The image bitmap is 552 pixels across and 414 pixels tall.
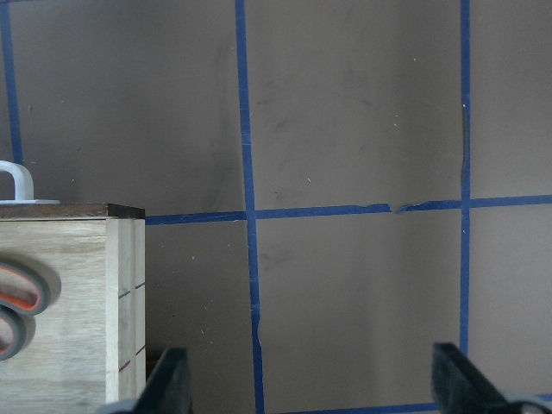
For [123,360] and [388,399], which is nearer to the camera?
[123,360]

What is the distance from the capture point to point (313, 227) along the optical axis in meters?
0.443

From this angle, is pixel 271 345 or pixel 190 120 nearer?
pixel 190 120

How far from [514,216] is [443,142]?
118mm

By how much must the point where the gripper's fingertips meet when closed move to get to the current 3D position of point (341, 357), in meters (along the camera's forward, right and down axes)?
(0.301, 0.062, 0.114)

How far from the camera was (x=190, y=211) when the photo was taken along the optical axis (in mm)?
437

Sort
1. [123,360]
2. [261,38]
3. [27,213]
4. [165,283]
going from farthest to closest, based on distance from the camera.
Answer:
[165,283], [261,38], [123,360], [27,213]

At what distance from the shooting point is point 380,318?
458mm

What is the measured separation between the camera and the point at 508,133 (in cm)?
43.7

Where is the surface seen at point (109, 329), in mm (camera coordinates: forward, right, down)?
(282, -118, 85)

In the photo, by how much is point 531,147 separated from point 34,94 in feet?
1.762

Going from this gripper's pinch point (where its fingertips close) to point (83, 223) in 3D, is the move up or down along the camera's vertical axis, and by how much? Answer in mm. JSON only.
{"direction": "up", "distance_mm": 45}

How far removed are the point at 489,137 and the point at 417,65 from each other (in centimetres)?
11.3

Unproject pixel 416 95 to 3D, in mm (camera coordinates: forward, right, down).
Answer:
(430, 149, -122)

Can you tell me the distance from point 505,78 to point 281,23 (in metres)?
0.248

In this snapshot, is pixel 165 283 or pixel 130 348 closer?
pixel 130 348

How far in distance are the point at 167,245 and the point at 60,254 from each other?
12.5 cm

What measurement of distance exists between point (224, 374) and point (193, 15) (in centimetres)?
39.4

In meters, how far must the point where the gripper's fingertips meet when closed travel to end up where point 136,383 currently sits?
0.214

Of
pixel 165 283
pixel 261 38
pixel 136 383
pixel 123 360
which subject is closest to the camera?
pixel 123 360

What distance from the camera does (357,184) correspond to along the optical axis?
0.439m

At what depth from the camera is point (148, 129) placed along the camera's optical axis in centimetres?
42.6

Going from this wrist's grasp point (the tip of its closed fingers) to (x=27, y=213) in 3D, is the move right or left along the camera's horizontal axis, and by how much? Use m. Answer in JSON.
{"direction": "left", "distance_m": 0.180}

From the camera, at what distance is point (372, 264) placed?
1.476 feet

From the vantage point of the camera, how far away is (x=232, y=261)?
445mm

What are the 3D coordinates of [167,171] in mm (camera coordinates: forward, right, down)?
(431, -118, -40)

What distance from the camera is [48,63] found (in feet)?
1.361
